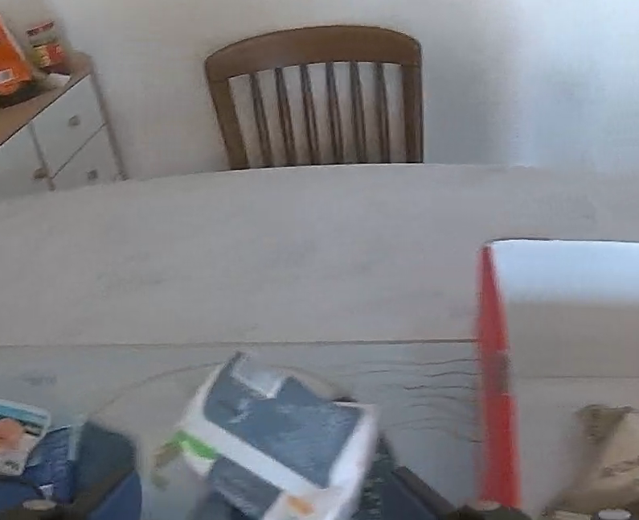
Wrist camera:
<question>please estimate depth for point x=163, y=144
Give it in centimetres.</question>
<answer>~137.2 centimeters</answer>
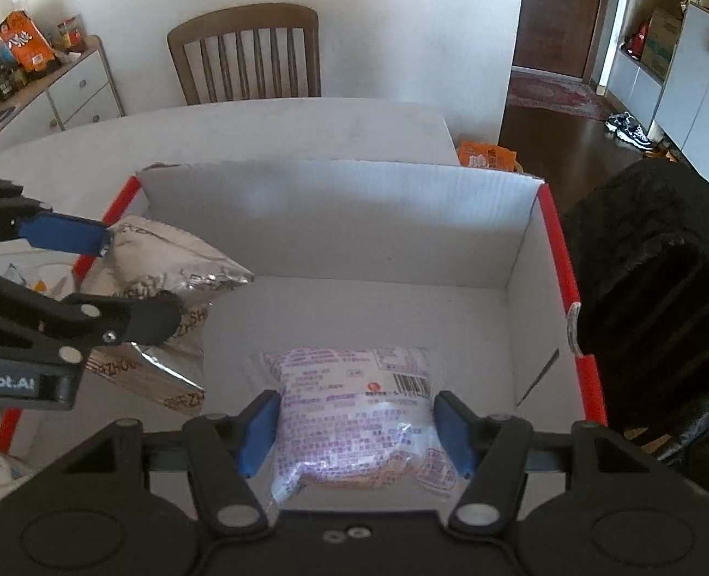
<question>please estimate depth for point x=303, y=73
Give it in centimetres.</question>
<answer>~103.7 centimeters</answer>
